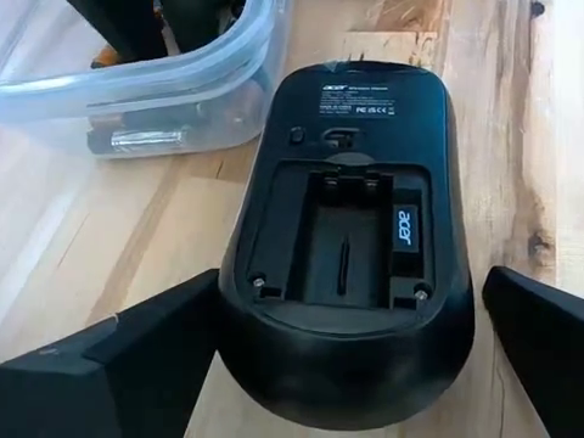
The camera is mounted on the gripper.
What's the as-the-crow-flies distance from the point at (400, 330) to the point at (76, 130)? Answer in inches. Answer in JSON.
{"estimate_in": 5.6}
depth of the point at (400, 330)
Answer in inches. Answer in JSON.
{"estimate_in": 3.0}
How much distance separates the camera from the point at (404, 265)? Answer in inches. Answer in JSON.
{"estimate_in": 3.4}
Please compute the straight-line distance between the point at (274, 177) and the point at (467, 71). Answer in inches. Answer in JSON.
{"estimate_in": 3.8}
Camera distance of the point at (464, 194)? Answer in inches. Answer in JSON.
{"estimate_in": 5.0}
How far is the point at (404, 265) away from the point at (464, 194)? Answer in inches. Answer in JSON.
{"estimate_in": 2.2}
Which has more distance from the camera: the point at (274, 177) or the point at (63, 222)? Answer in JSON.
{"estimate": "point at (63, 222)"}
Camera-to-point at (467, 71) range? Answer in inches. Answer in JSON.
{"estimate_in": 5.8}
